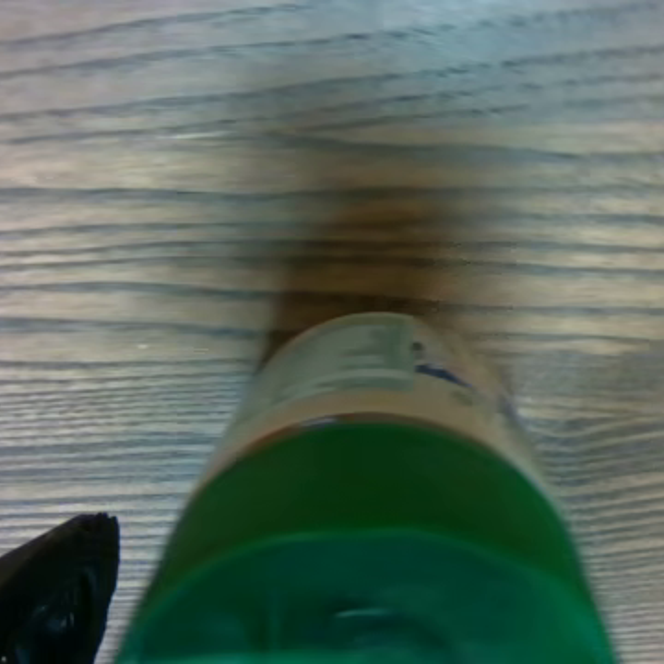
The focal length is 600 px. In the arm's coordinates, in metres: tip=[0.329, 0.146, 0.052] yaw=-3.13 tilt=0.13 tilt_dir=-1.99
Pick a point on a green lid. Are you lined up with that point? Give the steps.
Green lid: pixel (375, 572)
Where the gripper would land: (396, 397)
Offset right in the picture ≈ -0.004 m
Offset up in the picture ≈ 0.018 m, after correcting for the viewing angle (in raw pixels, the point is below the landing spot)
Picture right, in the arm's axes = (cos(yaw), sin(yaw)) = (cos(-3.13), sin(-3.13)) = (-1.000, -0.012)
Picture up, in the arm's axes = (-sin(yaw), cos(yaw)) = (0.012, -1.000)
Move = offset right * picture right + offset up * picture up = -0.004 * (-1.000, -0.012) + 0.018 * (0.012, -1.000) = (0.004, -0.018) m
New position = tip + move = (0.329, 0.146) + (0.004, -0.018) = (0.333, 0.128) m
Distance to move = sqrt(0.004^2 + (-0.018)^2) = 0.018 m
Lined up (within 0.02 m)? 0.018 < 0.02, so yes
